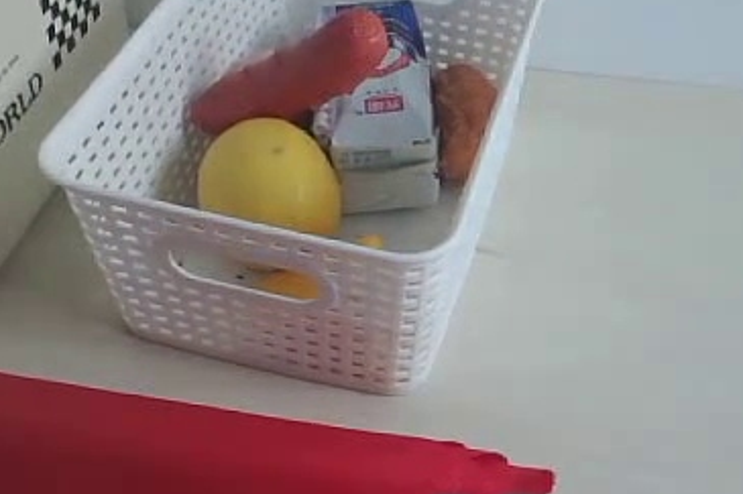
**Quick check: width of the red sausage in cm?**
3

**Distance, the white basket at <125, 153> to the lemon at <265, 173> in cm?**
5

